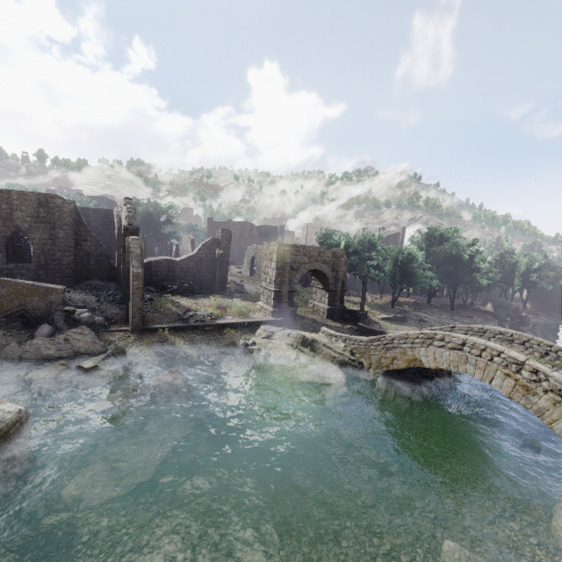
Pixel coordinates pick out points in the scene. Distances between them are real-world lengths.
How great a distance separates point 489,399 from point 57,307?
26917 millimetres

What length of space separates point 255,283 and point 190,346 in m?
23.7

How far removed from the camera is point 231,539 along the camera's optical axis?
311 inches

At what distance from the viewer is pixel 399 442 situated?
12.8 meters

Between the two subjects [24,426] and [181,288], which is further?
[181,288]

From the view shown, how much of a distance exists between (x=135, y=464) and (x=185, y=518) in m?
2.73

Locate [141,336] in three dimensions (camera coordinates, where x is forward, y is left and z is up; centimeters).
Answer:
(1708, 846, -339)

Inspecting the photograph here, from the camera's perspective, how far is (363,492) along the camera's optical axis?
9.62m

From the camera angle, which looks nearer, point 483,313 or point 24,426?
point 24,426

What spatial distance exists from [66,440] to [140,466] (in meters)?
3.34

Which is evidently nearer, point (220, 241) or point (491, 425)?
point (491, 425)

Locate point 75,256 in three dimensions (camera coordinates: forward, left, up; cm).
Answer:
(2414, 1769, 207)

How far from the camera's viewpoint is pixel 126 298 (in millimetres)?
17719

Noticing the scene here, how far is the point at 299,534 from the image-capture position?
822cm

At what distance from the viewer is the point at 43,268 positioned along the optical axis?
75.8 ft

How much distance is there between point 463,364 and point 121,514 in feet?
45.4

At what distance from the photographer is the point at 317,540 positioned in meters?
8.08

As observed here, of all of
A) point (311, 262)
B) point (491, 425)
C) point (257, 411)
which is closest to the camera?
point (257, 411)

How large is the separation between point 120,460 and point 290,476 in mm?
6033

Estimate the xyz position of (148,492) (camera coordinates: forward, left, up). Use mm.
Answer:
(9062, 4262, -6811)

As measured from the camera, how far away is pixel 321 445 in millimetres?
12023

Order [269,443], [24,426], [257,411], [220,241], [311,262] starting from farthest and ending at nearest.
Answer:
[220,241]
[311,262]
[257,411]
[269,443]
[24,426]

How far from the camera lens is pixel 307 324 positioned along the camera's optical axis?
23.5 meters
